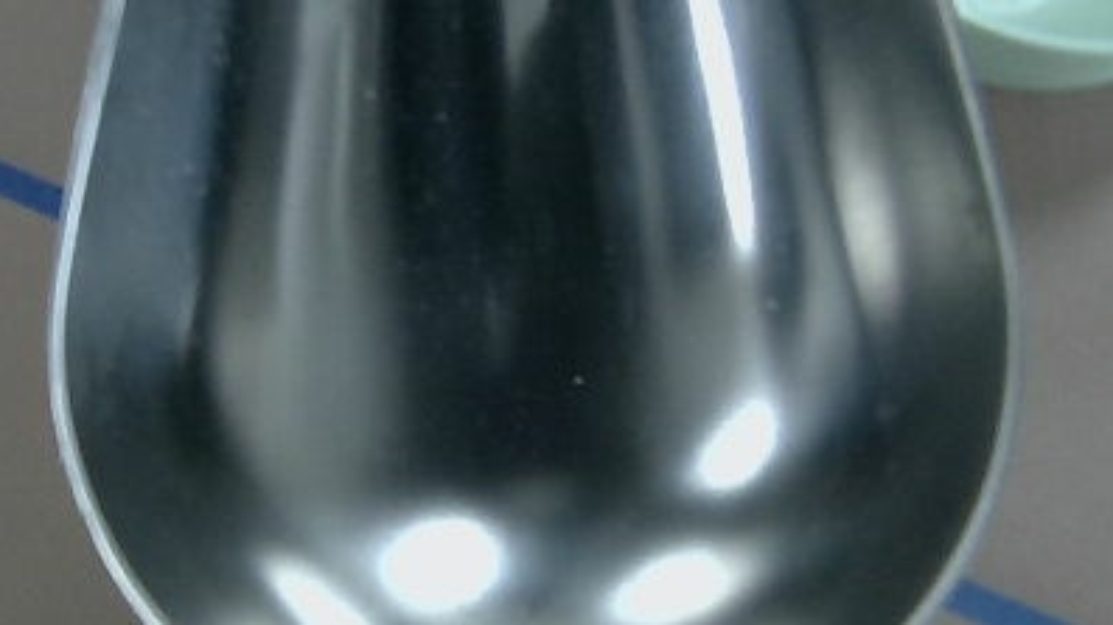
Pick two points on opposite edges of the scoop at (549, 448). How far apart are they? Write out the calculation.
True size ≈ 10.4 cm
Opposite edges: (63, 448), (999, 448)
Size in the image = 999 - 63 = 936 px
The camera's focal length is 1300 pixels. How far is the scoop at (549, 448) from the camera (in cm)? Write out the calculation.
Distance from the camera = focal length * true size / size in the image = 1300 * 10.4 / 936 = 14.4 cm
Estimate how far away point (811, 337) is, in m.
0.156
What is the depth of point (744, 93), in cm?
16.0
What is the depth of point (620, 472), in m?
0.154
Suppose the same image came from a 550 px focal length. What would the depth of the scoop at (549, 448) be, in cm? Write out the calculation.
Distance from the camera = focal length * true size / size in the image = 550 * 10.4 / 936 = 6.1 cm
